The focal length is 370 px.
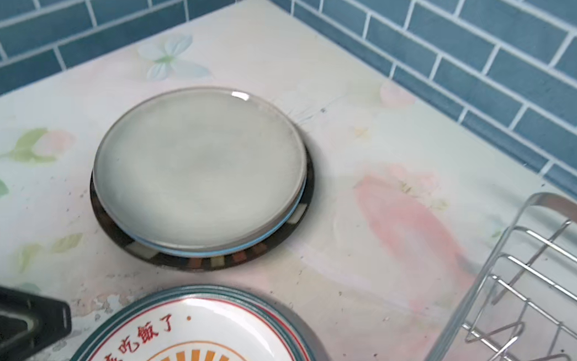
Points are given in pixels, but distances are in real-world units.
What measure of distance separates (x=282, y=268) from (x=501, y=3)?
1.237 feet

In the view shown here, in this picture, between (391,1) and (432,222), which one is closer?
(432,222)

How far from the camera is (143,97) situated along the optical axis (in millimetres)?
507

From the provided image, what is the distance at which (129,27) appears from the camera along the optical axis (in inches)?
24.72

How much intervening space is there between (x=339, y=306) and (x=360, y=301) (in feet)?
0.071

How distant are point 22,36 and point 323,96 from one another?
40.1 centimetres

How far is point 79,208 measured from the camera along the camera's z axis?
386mm

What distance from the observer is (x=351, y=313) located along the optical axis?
329 millimetres

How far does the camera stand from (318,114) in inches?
20.11

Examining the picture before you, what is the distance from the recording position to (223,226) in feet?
1.116

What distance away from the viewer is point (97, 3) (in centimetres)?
57.8

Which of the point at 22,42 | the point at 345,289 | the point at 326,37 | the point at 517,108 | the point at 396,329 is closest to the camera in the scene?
the point at 396,329

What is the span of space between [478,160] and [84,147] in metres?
0.474

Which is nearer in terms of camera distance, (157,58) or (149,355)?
(149,355)

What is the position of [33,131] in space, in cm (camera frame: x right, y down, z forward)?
(-29.6, -4.9, 45.3)

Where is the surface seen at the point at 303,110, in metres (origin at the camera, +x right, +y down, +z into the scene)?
(0.021, -0.081, 0.515)

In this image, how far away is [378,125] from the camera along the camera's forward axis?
1.653 feet

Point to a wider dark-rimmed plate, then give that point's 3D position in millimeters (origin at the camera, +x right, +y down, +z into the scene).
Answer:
[211,260], at (-68, 69, 328)
